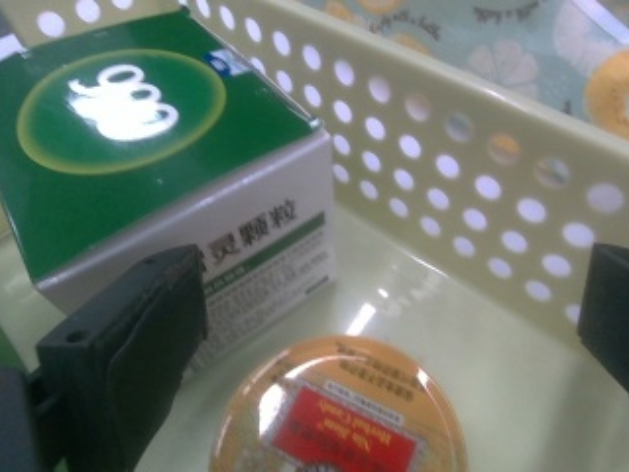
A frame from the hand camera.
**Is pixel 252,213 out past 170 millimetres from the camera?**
nope

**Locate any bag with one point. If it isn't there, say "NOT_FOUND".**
NOT_FOUND

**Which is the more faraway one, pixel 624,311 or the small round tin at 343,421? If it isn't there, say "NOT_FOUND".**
the small round tin at 343,421

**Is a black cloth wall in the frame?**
nope

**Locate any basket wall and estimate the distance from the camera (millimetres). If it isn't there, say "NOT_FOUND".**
484,197, 135 millimetres

